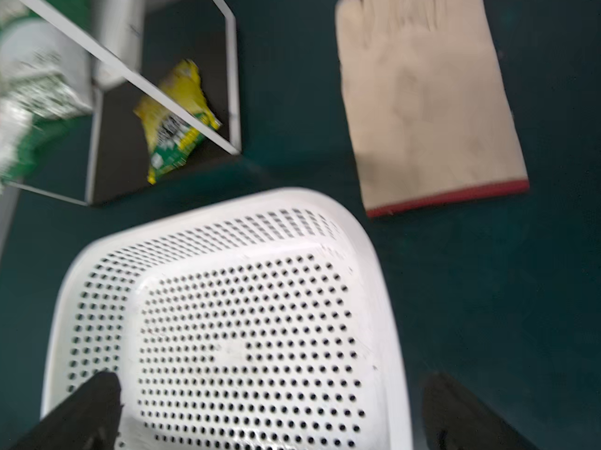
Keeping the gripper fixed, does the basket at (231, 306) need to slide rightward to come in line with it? Yep
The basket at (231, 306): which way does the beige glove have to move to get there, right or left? Left
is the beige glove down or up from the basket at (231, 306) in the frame Up
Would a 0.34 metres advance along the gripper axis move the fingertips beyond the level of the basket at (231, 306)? Yep
